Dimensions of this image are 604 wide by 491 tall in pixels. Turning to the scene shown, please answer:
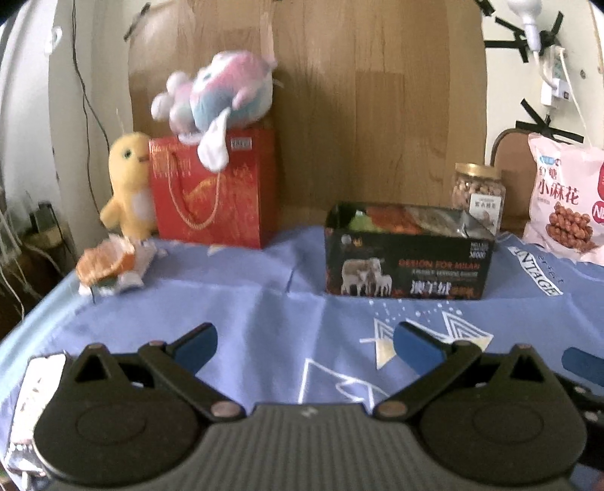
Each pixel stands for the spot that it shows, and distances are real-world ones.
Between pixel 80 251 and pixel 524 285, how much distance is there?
2.885 feet

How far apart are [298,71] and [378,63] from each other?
0.474 feet

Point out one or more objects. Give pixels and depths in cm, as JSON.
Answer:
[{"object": "yellow plush chick", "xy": [128, 185], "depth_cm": 41.4}, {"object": "blue cloth", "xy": [264, 313], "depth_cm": 29.6}]

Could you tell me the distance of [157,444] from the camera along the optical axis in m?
0.04

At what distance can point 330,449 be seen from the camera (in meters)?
0.04

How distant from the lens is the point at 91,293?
314 millimetres

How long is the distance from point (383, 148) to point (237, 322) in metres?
0.39

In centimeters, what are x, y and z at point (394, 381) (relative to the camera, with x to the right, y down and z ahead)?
(7.2, 10.3, 21.5)

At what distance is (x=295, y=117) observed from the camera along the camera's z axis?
46.5 centimetres

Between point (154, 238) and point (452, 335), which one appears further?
point (154, 238)

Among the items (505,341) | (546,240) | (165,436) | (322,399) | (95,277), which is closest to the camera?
(165,436)

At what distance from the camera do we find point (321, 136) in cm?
47.8

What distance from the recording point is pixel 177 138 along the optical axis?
38.7cm

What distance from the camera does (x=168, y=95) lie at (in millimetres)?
375

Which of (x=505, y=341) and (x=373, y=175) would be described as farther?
(x=373, y=175)

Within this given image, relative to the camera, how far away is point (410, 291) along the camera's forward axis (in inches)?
12.18

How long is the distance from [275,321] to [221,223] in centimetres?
22.4

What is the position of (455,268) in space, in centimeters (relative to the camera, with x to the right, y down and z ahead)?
(16.5, 1.0, 28.8)
